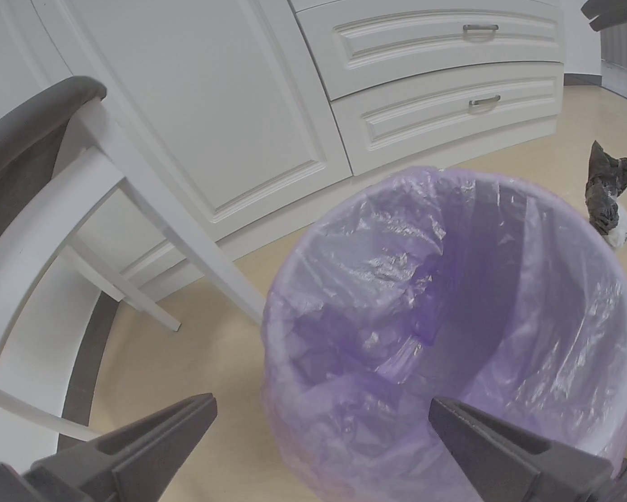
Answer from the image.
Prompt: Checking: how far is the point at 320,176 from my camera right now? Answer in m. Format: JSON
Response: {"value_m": 0.541}

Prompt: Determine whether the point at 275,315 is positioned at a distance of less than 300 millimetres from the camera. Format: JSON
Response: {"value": true}

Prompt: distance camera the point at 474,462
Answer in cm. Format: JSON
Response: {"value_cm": 4.5}

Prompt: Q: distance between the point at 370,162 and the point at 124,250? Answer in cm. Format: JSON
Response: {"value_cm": 66.7}

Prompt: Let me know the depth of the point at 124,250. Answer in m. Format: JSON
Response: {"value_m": 0.524}

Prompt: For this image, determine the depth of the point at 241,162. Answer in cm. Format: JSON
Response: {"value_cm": 48.0}

